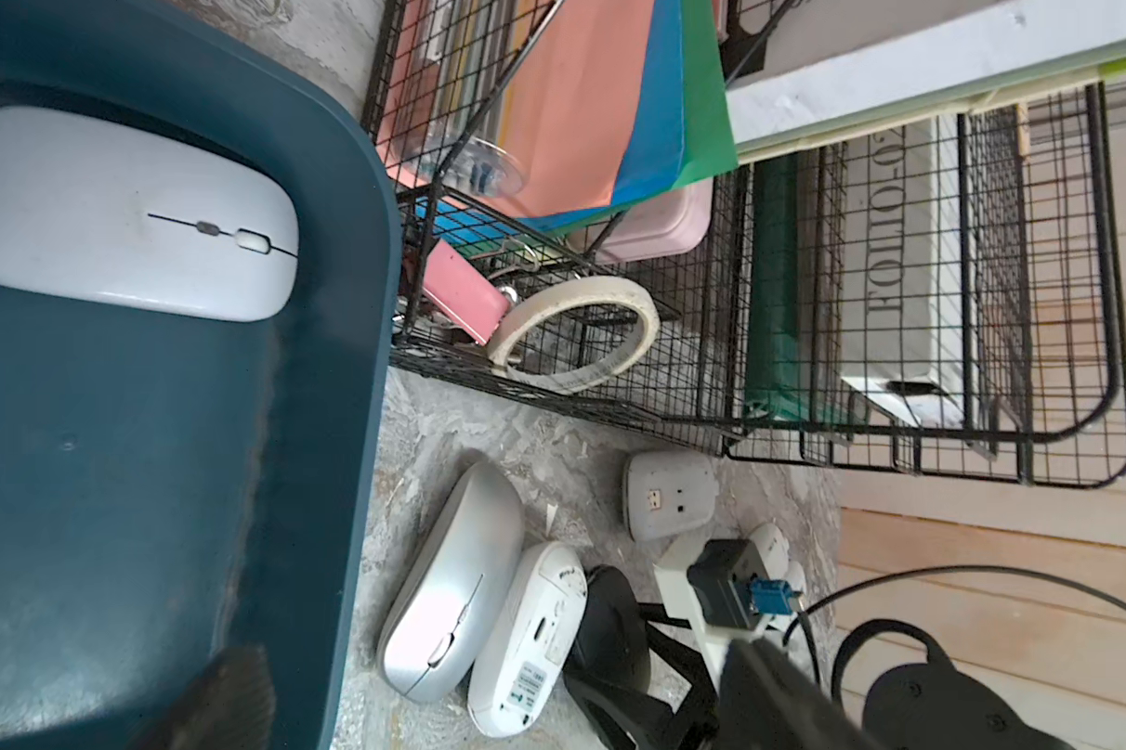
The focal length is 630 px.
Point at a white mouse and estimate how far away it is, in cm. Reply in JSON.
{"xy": [93, 211], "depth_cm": 20.1}
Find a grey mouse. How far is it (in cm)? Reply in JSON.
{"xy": [458, 586], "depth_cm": 30.0}
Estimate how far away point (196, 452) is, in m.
0.240
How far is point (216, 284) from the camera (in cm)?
22.6
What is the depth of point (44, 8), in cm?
17.6
